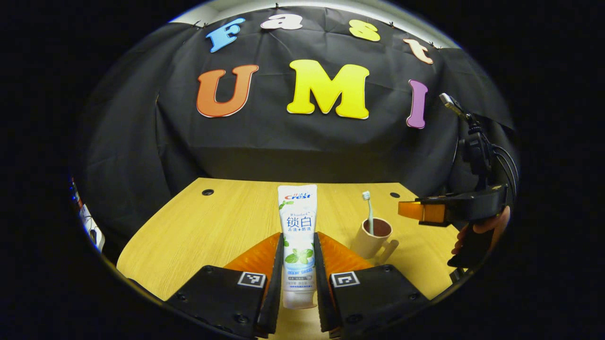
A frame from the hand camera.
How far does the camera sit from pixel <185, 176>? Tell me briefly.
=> Roughly 59.0 centimeters from the viewpoint.
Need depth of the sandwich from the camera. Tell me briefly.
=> No sandwich in view, so I can't say.
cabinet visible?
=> No.
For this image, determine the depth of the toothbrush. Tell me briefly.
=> Roughly 26.7 centimeters.
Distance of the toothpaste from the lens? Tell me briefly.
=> The toothpaste sits about 13.1 centimeters away.
